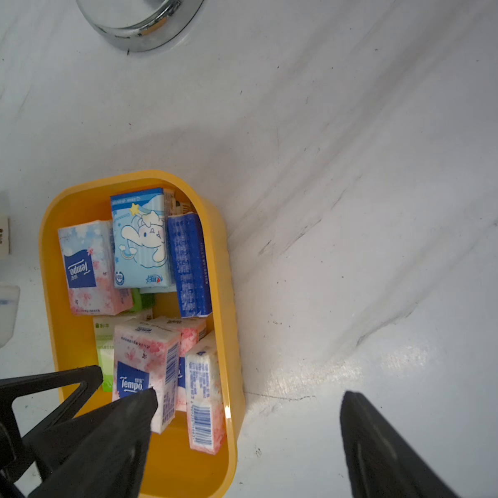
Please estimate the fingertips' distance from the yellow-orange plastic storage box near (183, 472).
200 mm
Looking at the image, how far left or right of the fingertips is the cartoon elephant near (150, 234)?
76 mm left
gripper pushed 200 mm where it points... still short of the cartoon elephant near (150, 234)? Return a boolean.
false
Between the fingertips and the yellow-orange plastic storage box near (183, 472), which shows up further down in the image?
the yellow-orange plastic storage box near (183, 472)
